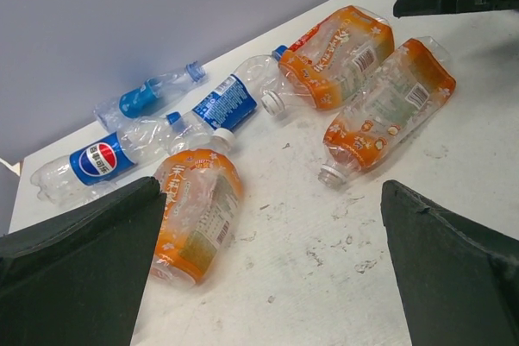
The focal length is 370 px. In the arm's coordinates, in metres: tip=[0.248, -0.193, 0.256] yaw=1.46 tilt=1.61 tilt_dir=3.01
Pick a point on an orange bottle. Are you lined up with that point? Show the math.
Orange bottle: at (409, 86)
Where the gripper would land, going straight down: (362, 342)
Gap right in the picture: about 0.095 m
Gap up in the picture: about 0.254 m
Picture right, in the arm's axes = (cos(yaw), sin(yaw)) = (cos(1.46), sin(1.46)) = (0.111, 0.994)
Picture up, in the arm's axes = (-sin(yaw), cos(yaw)) = (-0.994, 0.111)
Move = gap right * picture right + gap up * picture up = 0.095 * (0.111, 0.994) + 0.254 * (-0.994, 0.111) = (-0.242, 0.123) m
New position = tip + move = (0.248, -0.193) + (-0.242, 0.123) = (0.006, -0.070) m
Distance to move = sqrt((-0.242)^2 + 0.123^2) = 0.271 m
Lined up (within 0.02 m)? 0.271 >= 0.02, so no
